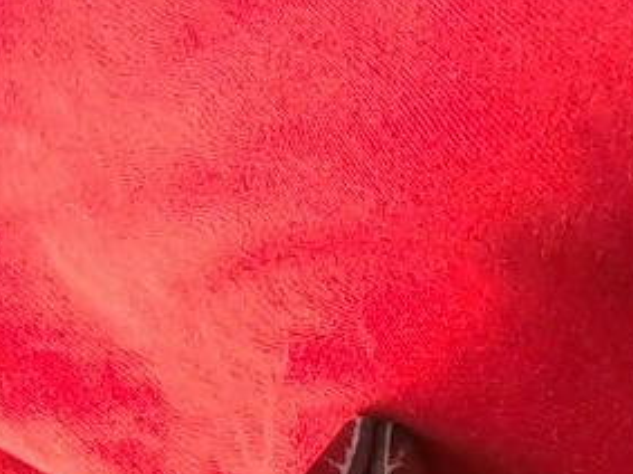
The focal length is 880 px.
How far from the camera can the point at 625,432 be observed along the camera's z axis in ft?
0.354

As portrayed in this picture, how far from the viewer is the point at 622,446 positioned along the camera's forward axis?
108 millimetres

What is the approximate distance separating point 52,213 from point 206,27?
0.074 m

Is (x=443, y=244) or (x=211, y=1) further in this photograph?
(x=211, y=1)

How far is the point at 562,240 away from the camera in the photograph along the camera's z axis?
0.359ft

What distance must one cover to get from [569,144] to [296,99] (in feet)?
0.154

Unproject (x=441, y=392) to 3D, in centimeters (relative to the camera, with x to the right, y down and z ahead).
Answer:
(1.9, 2.3, 12.8)

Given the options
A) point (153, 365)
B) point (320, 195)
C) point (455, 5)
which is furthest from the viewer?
point (153, 365)

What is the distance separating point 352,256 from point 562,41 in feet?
0.155

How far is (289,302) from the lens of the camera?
5.91 inches

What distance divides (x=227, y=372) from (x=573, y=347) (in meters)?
0.081

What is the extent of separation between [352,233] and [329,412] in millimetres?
34

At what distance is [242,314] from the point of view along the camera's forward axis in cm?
16.2

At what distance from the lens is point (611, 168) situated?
10.3 cm

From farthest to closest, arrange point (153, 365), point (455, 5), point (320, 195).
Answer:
point (153, 365), point (320, 195), point (455, 5)

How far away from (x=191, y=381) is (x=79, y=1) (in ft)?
0.253

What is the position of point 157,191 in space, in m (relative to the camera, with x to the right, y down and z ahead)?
(-0.029, -0.008, 0.171)

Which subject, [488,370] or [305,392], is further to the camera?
[305,392]

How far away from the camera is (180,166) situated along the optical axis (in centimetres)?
16.3

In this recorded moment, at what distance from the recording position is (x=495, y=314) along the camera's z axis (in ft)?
0.390

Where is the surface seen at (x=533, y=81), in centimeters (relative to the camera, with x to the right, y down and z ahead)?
(2.7, -1.9, 10.8)

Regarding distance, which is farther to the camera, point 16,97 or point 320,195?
point 16,97

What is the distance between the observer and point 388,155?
127mm
